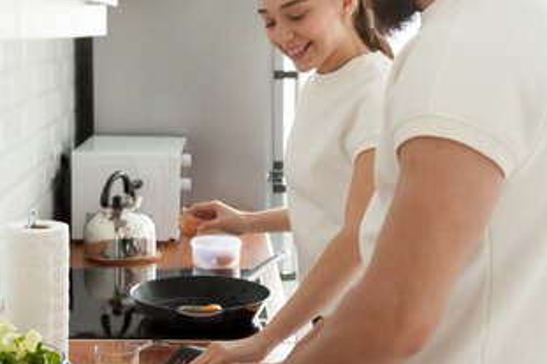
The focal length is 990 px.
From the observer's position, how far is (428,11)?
1229 mm

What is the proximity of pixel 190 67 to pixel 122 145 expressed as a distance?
41 centimetres

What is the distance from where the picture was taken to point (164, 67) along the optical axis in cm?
333

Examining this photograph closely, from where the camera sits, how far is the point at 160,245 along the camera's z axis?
288cm

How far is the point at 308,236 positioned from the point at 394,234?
91cm

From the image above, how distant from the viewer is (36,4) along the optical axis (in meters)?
0.88

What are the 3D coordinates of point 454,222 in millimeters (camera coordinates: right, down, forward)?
(196, 43, 1089)

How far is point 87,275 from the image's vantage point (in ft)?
8.01

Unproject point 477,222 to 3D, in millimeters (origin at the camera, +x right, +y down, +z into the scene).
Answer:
(223, 44, 1101)

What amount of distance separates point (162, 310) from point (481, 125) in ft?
3.44

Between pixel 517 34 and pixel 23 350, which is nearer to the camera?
pixel 517 34

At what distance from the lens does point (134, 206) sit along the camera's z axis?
104 inches

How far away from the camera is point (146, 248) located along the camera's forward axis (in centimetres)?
262

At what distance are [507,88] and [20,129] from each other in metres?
1.48

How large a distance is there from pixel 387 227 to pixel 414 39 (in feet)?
0.78

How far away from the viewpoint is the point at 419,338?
115cm

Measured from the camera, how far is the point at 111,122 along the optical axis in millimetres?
3348

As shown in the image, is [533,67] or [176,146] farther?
[176,146]

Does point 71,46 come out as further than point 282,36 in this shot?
Yes

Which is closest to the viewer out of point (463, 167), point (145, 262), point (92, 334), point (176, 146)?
point (463, 167)

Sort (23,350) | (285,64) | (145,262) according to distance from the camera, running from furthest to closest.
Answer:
(285,64) > (145,262) > (23,350)

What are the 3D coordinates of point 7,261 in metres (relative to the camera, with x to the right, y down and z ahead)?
(-0.47, 0.14, 1.75)

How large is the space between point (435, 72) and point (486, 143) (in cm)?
10
